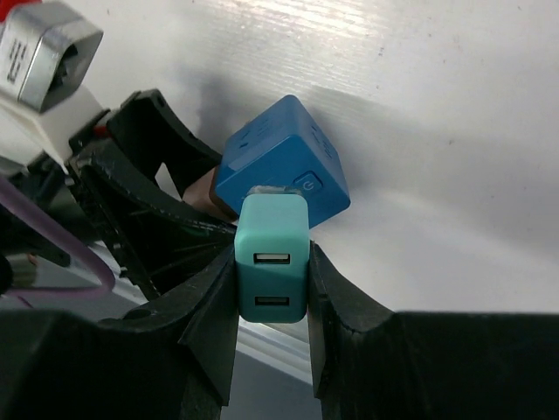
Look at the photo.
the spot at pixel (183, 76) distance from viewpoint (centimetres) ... 27.2
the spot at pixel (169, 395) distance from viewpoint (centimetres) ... 6.4
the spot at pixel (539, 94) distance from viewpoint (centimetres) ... 20.2
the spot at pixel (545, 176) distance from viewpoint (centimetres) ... 21.2
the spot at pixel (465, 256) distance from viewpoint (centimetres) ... 24.2
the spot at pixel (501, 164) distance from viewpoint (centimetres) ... 21.8
